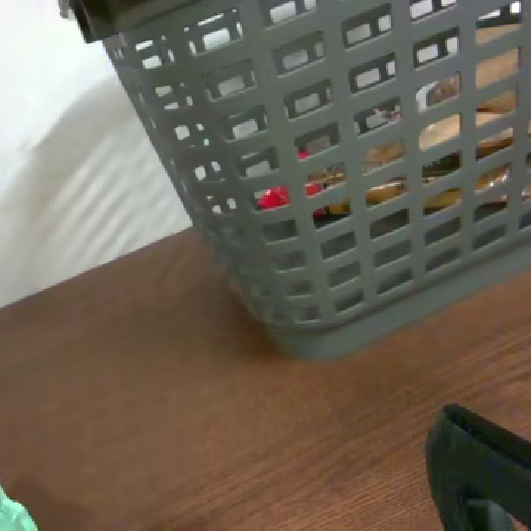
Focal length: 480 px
L/R offset from the fingertips to the green food pouch ... left: 12 centimeters
forward TCP travel left to the green food pouch ... 13 centimeters
